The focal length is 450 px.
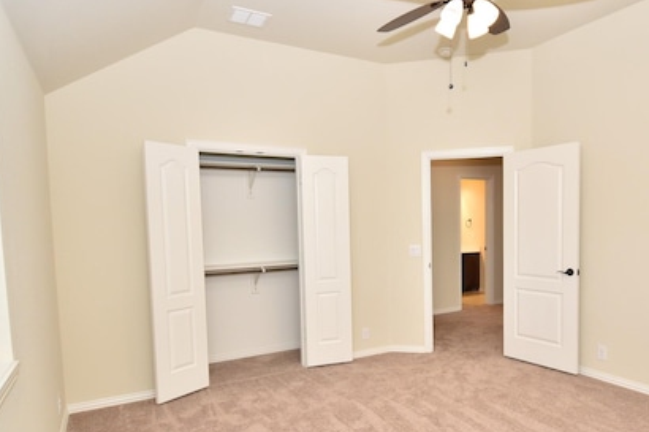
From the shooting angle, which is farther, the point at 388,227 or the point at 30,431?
the point at 388,227

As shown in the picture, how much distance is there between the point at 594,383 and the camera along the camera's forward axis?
3.41m

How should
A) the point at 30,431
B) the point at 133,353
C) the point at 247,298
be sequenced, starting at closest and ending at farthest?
1. the point at 30,431
2. the point at 133,353
3. the point at 247,298

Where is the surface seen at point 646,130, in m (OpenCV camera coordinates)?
(2.50, -0.66, 3.28)

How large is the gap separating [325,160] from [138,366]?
2407 mm

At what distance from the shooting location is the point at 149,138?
12.8 ft

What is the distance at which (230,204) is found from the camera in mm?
4605

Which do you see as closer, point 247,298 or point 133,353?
point 133,353

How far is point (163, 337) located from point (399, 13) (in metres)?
3.14

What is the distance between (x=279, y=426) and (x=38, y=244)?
1.87m

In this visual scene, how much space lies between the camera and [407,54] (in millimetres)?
4500

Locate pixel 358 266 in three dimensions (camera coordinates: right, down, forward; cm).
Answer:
(37, 54, 461)

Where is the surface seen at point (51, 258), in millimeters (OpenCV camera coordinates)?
(-1893, 321, 3360)

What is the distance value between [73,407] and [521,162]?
14.1ft

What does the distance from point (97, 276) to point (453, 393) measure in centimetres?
297

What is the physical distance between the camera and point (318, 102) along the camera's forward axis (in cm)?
454

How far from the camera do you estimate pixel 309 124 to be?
4.50m

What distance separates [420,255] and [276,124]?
1948 millimetres

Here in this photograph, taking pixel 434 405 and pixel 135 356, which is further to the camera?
pixel 135 356

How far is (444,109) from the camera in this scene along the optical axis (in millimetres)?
4583

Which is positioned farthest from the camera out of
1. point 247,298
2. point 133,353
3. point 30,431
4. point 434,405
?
point 247,298

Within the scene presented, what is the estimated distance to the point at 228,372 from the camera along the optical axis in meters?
4.20

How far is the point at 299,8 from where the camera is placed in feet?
12.0
